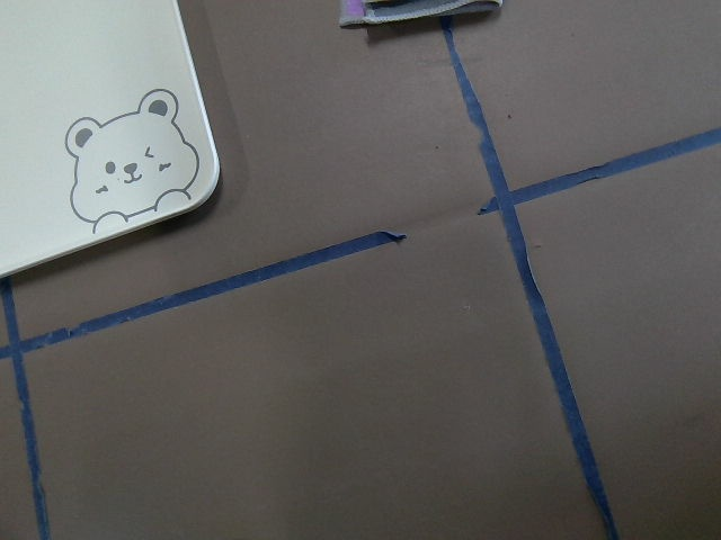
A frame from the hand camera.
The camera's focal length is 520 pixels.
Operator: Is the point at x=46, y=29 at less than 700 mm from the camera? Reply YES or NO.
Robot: YES
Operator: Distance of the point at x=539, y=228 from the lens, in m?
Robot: 0.359
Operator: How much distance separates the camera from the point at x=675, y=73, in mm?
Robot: 356
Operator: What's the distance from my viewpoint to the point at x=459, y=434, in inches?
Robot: 13.8
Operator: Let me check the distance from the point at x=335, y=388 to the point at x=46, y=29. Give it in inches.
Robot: 15.5
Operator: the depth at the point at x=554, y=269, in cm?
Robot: 35.4
